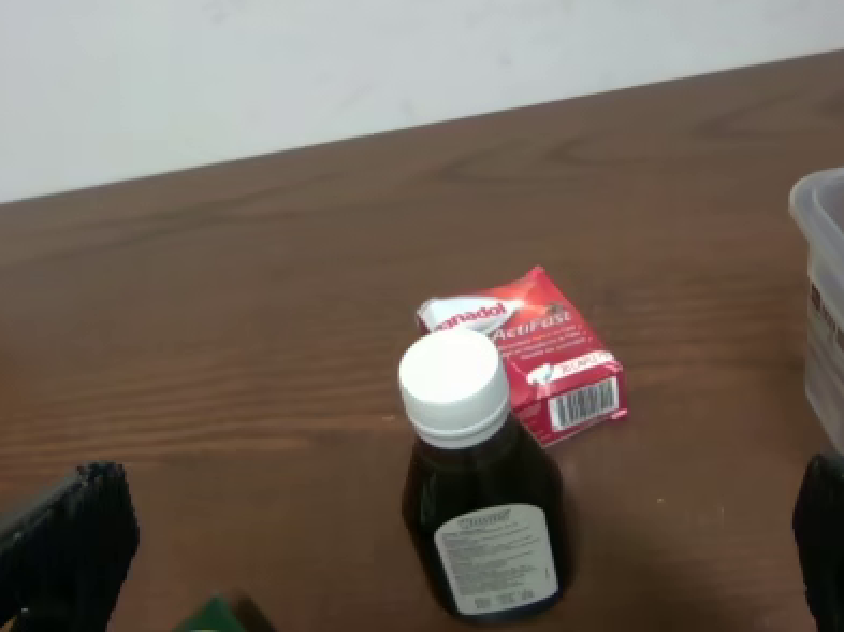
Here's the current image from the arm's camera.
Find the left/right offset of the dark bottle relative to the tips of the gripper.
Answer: 1.1 centimetres right
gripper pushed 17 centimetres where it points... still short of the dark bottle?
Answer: no
